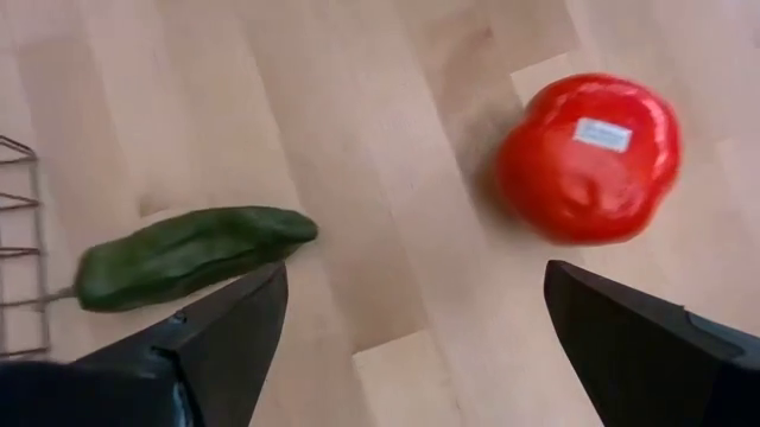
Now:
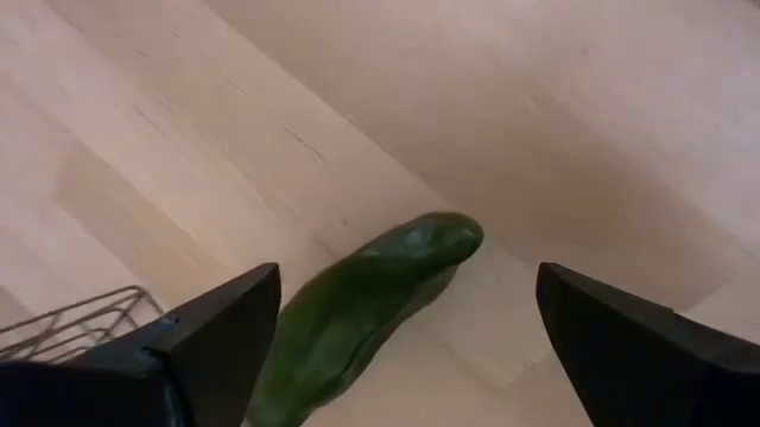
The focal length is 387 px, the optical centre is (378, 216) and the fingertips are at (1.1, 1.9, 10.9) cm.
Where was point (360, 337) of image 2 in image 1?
[209, 259]
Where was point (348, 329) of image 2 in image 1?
[202, 250]
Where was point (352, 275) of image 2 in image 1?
[231, 221]
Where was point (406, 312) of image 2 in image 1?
[254, 260]
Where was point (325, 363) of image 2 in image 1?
[174, 266]
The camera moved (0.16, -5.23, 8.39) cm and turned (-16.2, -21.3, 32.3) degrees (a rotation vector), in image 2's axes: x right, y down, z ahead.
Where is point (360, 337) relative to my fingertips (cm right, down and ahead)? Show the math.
Match in image 1: (209, 259)
Lens distortion: small
Corrected for the turn = (209, 259) rotated by (16.2, 21.3, -32.3) degrees = (373, 193)
Shift in y = 193 − 337 = -144 px
Pixels from centre = 193 − 216 = -23 px
Depth = (focal length × move down − pixels from centre × move ahead) ÷ shift = (387 × (-5.23) − (-23) × 8.39) ÷ (-144) = (-2024.01 − (-192.97)) ÷ (-144) = -1831.04 ÷ (-144) = 12.7 cm
Right of the camera = (x − centre x) × depth ÷ focal length = (360 − 378) × 12.7 ÷ 387 = -0.6 cm
Down from the camera = (y − centre y) × depth ÷ focal length = (337 − 216) × 12.7 ÷ 387 = 4.0 cm
From the fingertips = (right, down, depth) − fingertips = (-0.6, 4.0, 12.7) − (1.1, 1.9, 10.9) = (-1.7, 2.1, 1.8) cm
Is that point where the fingertips would close? no
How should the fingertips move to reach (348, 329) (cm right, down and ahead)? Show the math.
Match in image 1: (202, 250)
Lens distortion: small
Corrected for the turn = (202, 250) rotated by (16.2, 21.3, -32.3) degrees = (363, 189)
Shift in y = 189 − 329 = -140 px
Pixels from centre = 189 − 216 = -27 px
Depth = (focal length × move down − pixels from centre × move ahead) ÷ shift = (387 × (-5.23) − (-27) × 8.39) ÷ (-140) = (-2024.01 − (-226.53)) ÷ (-140) = -1797.48 ÷ (-140) = 12.8 cm
Right of the camera = (x − centre x) × depth ÷ focal length = (348 − 378) × 12.8 ÷ 387 = -1.0 cm
Down from the camera = (y − centre y) × depth ÷ focal length = (329 − 216) × 12.8 ÷ 387 = 3.7 cm
From the fingertips = (right, down, depth) − fingertips = (-1.0, 3.7, 12.8) − (1.1, 1.9, 10.9) = (-2.1, 1.8, 1.9) cm
Is that point where the fingertips would close? no
